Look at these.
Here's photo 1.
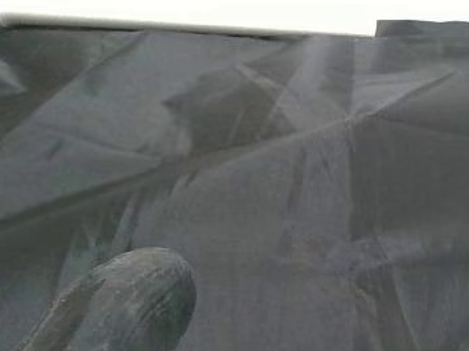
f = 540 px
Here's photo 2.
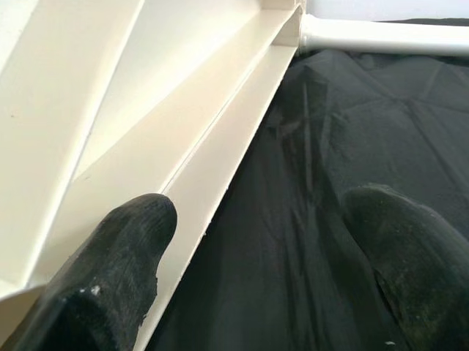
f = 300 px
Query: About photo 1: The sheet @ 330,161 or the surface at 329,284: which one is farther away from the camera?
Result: The sheet @ 330,161.
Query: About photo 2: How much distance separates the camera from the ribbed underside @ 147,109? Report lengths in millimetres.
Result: 155 mm.
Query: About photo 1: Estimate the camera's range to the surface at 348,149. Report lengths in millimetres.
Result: 347 mm.
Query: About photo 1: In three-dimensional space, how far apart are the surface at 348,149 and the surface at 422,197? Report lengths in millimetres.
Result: 64 mm.
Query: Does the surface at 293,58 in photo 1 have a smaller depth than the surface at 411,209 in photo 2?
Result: No.
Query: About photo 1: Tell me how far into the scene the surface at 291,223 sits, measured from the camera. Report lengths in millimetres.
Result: 283 mm.
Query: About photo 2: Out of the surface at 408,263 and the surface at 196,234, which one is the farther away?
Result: The surface at 196,234.
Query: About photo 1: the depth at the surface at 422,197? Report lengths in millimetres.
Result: 302 mm.
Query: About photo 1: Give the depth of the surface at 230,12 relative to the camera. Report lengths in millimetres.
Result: 563 mm.
